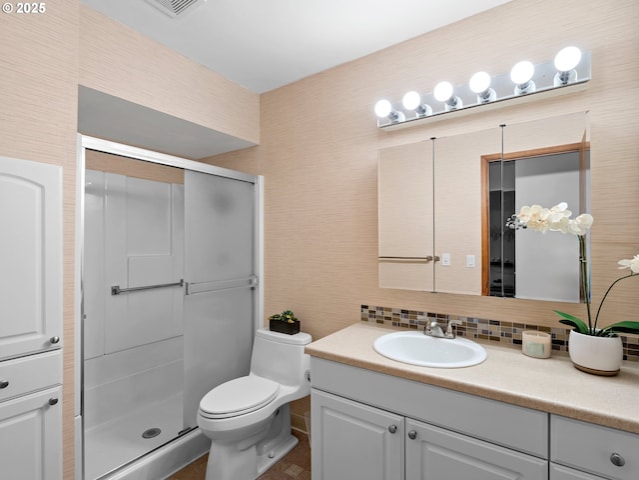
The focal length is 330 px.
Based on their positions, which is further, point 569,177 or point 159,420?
point 159,420

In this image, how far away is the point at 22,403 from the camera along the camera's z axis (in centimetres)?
125

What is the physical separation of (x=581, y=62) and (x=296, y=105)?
1.55 m

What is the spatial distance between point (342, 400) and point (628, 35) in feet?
6.19

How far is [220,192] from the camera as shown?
2.25 meters

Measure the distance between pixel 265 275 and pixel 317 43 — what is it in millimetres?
1541

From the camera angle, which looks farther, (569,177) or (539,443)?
(569,177)

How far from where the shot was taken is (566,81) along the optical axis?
53.9 inches

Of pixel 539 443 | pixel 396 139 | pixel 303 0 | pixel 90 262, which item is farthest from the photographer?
pixel 90 262

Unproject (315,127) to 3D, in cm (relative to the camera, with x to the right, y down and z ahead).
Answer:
(-3, -74, 218)

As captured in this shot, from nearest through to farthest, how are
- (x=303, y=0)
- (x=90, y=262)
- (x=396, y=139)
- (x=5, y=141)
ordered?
(x=5, y=141), (x=303, y=0), (x=396, y=139), (x=90, y=262)

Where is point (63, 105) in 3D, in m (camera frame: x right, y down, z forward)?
(-1.10, -0.58, 1.43)

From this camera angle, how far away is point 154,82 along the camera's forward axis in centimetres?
186

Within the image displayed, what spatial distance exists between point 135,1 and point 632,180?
2250 mm

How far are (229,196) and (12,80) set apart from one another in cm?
120

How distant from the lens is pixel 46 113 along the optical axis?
4.51 feet

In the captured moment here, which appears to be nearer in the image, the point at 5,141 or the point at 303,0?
the point at 5,141

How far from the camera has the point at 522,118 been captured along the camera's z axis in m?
1.52

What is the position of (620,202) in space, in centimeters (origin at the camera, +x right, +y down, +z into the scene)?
(119, -15, 131)

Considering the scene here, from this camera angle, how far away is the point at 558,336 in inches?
56.1

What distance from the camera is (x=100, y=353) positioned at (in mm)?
2381

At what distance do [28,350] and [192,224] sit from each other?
1.01 m

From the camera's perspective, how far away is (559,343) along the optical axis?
4.67 ft
